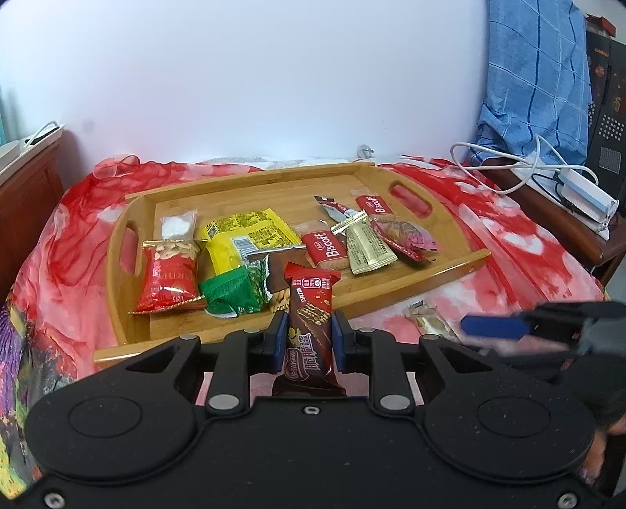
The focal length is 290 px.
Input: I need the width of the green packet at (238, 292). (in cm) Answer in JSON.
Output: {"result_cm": 5}
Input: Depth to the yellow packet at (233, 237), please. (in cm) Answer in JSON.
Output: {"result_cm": 27}
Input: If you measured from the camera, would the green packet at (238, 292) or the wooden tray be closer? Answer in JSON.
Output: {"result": "green packet"}
